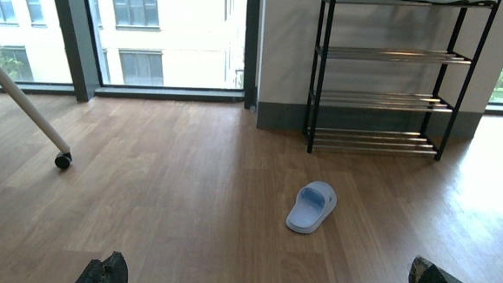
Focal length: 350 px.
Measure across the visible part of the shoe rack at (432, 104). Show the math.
Real span: about 53.4 cm
Edges: (313, 65), (473, 74)
Span in the image = sqrt((473 - 313)^2 + (74 - 65)^2) = 160 px
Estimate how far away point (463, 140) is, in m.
1.380
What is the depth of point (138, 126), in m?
1.469
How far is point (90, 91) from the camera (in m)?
1.773
